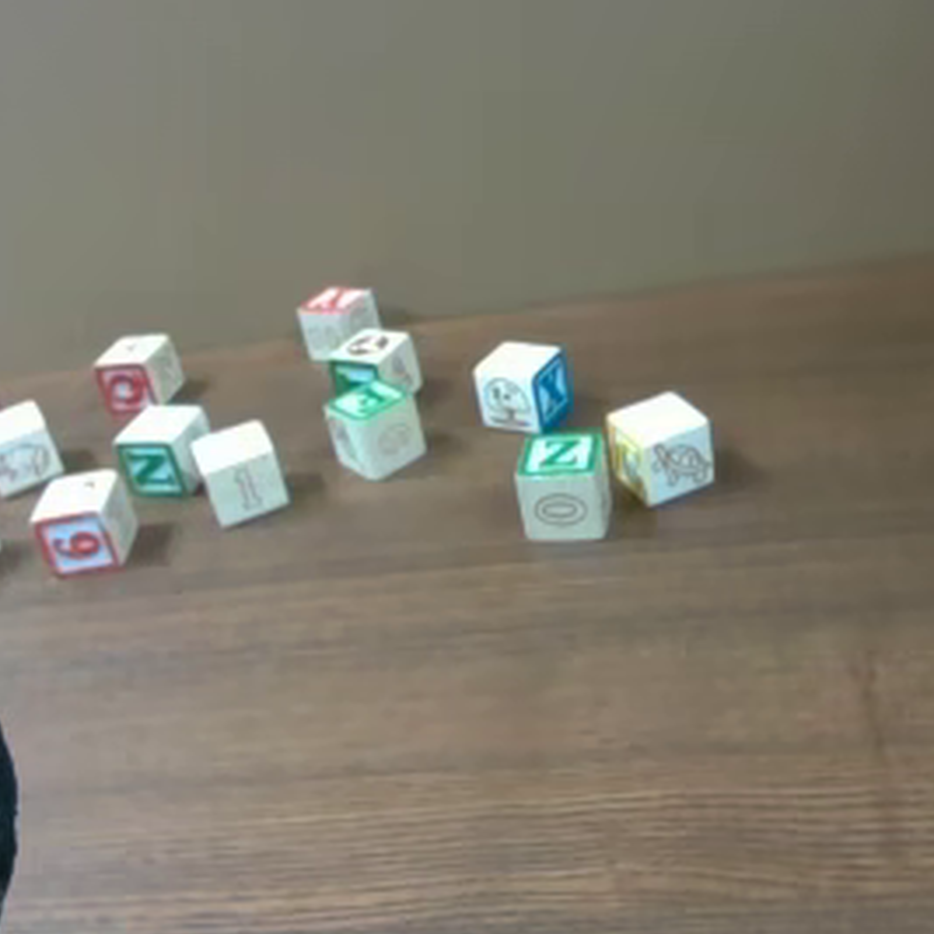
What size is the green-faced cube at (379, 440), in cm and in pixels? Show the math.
True size ≈ 4.1 cm
Opposite edges: (361, 385), (391, 475)
Size in the image = √((391 − 361)² + (475 − 385)²) = 95 px
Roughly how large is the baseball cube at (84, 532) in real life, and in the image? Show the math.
True size ≈ 3.8 cm
Opposite edges: (78, 478), (90, 571)
Size in the image = √((90 − 78)² + (571 − 478)²) = 94 px
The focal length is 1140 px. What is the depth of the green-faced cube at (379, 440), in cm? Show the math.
Distance from the camera = focal length × true size ÷ size in the image = 1140 × 4.1 ÷ 95 = 49.2 cm
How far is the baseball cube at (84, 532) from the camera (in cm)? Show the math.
Distance from the camera = focal length × true size ÷ size in the image = 1140 × 3.8 ÷ 94 = 46.1 cm
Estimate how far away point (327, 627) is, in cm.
40.9
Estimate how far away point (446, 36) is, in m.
0.57
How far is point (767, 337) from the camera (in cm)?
55.8
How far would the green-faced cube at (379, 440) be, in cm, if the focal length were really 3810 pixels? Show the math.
Distance from the camera = focal length × true size ÷ size in the image = 3810 × 4.1 ÷ 95 = 164.4 cm
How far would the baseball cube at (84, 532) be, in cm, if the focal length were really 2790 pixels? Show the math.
Distance from the camera = focal length × true size ÷ size in the image = 2790 × 3.8 ÷ 94 = 112.8 cm
